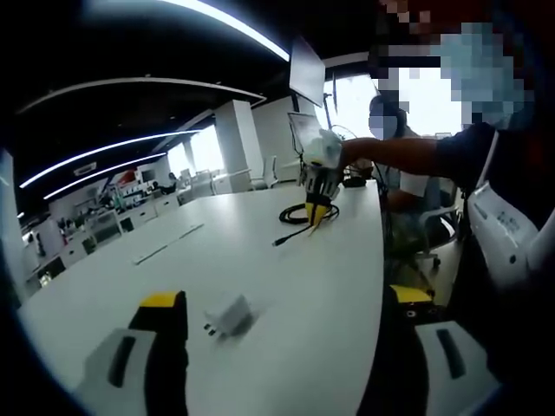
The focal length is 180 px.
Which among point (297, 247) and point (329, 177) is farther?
point (329, 177)

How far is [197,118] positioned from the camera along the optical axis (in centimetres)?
458.1

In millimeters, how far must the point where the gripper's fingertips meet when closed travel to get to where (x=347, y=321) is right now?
111

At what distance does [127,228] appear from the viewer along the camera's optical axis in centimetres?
169.2

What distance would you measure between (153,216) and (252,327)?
249.5 cm

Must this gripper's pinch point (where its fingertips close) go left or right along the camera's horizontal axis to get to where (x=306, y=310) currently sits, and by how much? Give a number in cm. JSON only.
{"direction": "right", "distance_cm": 3.2}

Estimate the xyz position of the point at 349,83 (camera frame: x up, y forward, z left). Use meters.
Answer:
(3.191, 3.650, -1.699)

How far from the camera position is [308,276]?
25.9cm

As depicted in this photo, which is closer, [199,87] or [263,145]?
[199,87]

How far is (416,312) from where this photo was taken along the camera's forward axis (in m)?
0.062

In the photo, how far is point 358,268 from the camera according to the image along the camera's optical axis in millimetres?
245

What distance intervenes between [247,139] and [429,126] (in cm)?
444.1

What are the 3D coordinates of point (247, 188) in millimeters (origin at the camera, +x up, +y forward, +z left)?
(460, 4105, 791)

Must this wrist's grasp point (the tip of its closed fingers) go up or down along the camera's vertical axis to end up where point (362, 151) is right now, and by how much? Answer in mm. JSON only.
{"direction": "up", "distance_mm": 182}

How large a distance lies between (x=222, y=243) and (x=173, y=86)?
3583mm

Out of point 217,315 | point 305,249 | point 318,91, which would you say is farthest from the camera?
point 318,91

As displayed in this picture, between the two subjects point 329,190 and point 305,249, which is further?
point 329,190

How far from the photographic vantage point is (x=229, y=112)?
163.38 inches

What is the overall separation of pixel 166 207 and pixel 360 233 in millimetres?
2580

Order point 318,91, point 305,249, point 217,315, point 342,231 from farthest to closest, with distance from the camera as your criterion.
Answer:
point 318,91, point 342,231, point 305,249, point 217,315

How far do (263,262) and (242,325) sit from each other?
14.4cm

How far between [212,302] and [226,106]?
16.449 ft

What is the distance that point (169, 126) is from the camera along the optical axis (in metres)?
4.208

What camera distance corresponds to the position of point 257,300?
0.230 m

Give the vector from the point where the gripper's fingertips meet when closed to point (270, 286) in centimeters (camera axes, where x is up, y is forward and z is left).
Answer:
(-6.5, 13.0, 1.6)

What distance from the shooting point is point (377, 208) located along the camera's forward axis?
0.430m

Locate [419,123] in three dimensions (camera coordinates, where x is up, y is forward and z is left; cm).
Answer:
(184.2, 281.1, -295.8)
